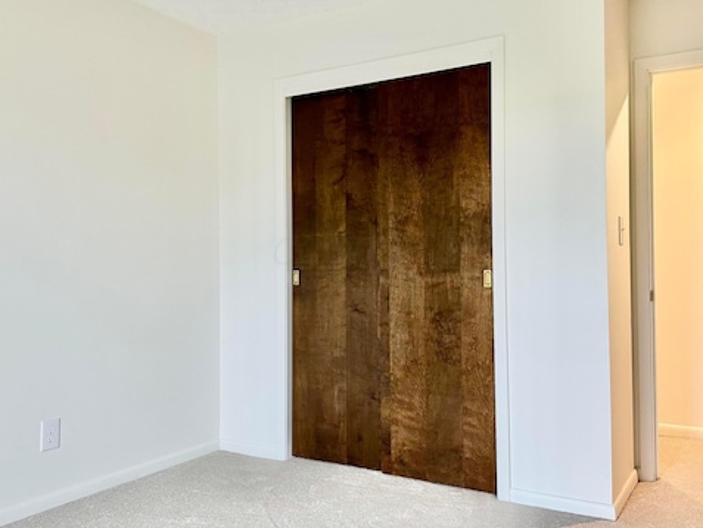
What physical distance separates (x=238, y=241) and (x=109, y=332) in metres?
0.88

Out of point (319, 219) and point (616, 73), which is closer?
point (616, 73)

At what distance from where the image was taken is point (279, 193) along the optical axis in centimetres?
347

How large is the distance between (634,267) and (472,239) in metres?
0.87

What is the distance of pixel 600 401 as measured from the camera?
8.49 feet

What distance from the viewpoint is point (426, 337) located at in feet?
9.91

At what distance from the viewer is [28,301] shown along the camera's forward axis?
2.71 meters

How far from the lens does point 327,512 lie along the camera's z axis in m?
2.66

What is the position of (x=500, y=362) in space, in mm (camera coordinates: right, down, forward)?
(652, 428, 2803)

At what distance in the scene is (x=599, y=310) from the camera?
8.48 feet

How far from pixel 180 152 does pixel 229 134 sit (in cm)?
33

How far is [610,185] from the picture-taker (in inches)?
104

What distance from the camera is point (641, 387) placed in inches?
124

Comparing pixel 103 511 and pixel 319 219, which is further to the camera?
pixel 319 219

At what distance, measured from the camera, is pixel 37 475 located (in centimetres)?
274

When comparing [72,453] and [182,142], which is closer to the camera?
[72,453]

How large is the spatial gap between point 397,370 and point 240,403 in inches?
39.6

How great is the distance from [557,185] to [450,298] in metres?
0.70

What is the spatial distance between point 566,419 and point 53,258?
89.9 inches

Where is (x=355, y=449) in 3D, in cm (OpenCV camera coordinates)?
(2, 94, 327)

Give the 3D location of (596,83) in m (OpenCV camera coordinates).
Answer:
(1.00, -0.74, 2.58)
